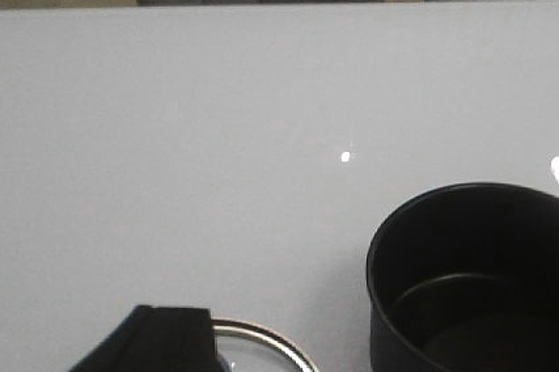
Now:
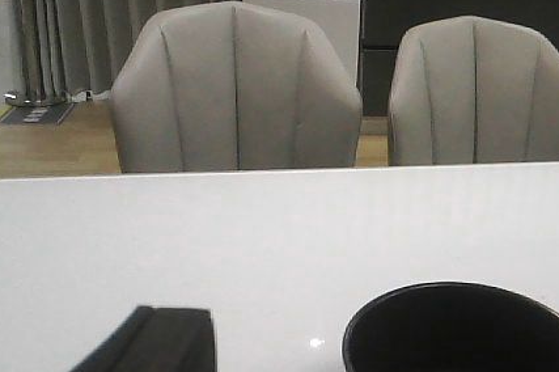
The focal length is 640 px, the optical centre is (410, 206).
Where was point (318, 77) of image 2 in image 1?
out of view
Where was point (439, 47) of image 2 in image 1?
out of view
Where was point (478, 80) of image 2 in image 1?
out of view
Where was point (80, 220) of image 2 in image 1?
[88, 68]
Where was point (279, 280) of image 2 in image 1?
[302, 150]
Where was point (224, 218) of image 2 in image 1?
[243, 67]
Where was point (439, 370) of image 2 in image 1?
[469, 268]
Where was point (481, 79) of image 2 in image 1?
out of view
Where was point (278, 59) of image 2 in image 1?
out of view
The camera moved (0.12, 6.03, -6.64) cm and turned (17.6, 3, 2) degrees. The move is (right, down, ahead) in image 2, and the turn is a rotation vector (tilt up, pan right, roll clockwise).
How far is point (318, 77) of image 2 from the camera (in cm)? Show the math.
Match in image 1: out of view, so can't triangulate
Depth ≈ 130.1 cm
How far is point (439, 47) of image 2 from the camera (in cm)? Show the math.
Match in image 1: out of view, so can't triangulate
Depth ≈ 139.3 cm
